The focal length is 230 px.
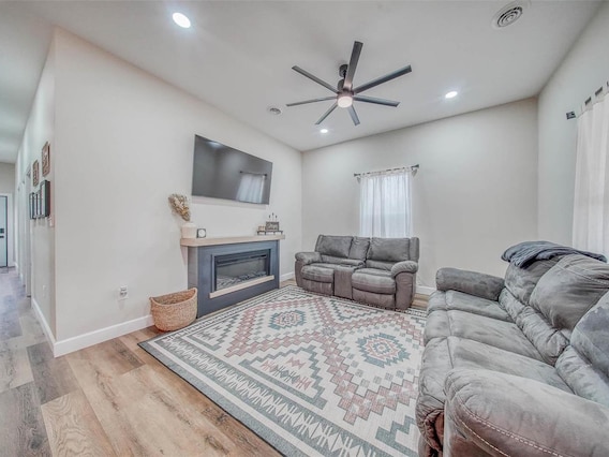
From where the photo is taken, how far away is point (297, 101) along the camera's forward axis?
10.1 ft

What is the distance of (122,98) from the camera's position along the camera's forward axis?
2478mm

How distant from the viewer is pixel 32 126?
3251mm

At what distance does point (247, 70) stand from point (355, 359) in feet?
10.0

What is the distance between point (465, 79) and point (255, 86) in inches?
96.0

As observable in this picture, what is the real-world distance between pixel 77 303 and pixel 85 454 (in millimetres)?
1437

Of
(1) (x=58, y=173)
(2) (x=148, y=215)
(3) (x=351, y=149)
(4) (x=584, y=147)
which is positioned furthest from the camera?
(3) (x=351, y=149)

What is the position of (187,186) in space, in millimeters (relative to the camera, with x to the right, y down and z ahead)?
(-1478, -543, 3020)

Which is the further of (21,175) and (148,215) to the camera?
(21,175)

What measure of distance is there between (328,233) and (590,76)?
3.68m

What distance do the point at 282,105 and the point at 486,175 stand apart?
119 inches

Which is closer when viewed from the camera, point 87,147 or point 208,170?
point 87,147

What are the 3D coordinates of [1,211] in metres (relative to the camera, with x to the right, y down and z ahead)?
(-7.60, -0.42, 6.26)

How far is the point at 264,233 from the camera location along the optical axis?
4.05 metres

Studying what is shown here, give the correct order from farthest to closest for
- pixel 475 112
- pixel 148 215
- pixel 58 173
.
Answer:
pixel 475 112
pixel 148 215
pixel 58 173

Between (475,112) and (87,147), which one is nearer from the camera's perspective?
(87,147)

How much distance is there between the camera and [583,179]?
1.75 meters

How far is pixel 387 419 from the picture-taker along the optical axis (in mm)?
1302

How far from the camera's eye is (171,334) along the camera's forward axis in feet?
7.89

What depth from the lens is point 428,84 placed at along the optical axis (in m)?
2.58

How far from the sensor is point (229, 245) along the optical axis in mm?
3191

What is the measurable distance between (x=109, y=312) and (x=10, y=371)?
2.12 feet

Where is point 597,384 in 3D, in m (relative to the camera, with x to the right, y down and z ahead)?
(1.15, 0.61, 0.82)
